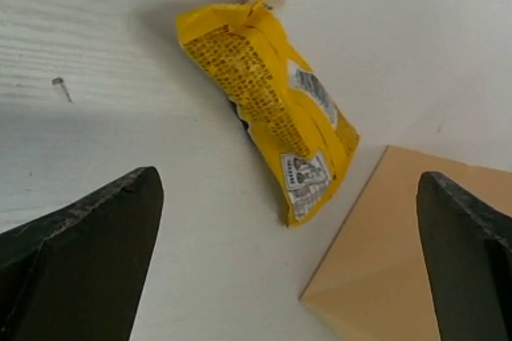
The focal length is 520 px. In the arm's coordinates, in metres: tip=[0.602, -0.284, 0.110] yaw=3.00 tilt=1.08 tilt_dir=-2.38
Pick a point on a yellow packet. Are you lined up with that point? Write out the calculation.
Yellow packet: pixel (238, 41)
Where the gripper would land if lowered straight down: (134, 149)
Gap right in the image: about 0.028 m
Gap up in the image: about 0.041 m
Image right, in the arm's axes = (cos(yaw), sin(yaw)) = (cos(3.00), sin(3.00)) = (-0.990, 0.141)
Image up, in the arm's axes = (-sin(yaw), cos(yaw)) = (-0.141, -0.990)
Move = gap right * image right + gap up * image up = 0.028 * (-0.990, 0.141) + 0.041 * (-0.141, -0.990) = (-0.034, -0.037) m
Target = tip + move = (0.602, -0.284) + (-0.034, -0.037) = (0.568, -0.321) m
Distance to move = sqrt((-0.034)^2 + (-0.037)^2) = 0.050 m
Lined up (within 0.02 m)? 0.050 >= 0.02, so no
